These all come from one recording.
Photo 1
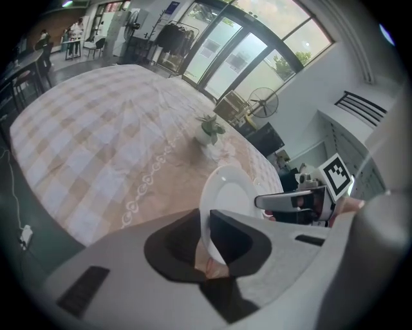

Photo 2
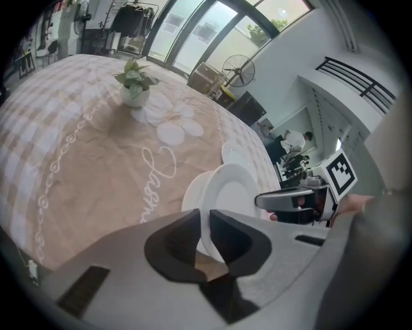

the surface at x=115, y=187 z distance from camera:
3.8 inches
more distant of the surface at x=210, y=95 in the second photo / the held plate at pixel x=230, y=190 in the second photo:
the surface at x=210, y=95 in the second photo
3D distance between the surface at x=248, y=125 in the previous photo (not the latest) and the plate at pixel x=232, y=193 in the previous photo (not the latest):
97.3 inches
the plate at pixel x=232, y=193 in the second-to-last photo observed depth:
5.8 inches
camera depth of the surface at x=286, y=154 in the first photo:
112.0 inches
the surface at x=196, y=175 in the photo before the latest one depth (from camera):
8.5 inches
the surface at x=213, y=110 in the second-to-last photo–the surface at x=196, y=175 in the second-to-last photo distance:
105.4 inches
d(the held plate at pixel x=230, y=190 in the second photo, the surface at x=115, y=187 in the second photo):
6.4 inches
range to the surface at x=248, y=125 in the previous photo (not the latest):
85.8 inches
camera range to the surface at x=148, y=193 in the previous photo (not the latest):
5.6 inches
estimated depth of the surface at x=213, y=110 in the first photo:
96.2 inches
